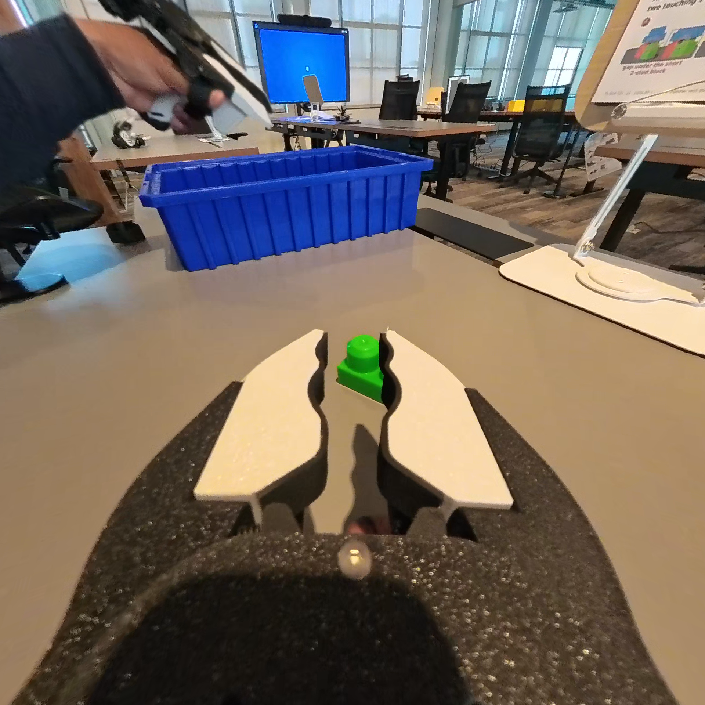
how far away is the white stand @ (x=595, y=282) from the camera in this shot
Roughly 13.6 inches
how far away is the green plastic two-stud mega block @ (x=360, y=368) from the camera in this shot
Roughly 8.8 inches
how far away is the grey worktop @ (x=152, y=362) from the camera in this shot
Roughly 10.7 inches
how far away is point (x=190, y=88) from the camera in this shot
Roughly 13.6 inches
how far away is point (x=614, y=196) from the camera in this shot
Roughly 14.4 inches
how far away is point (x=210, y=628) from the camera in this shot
Roughly 1.7 inches
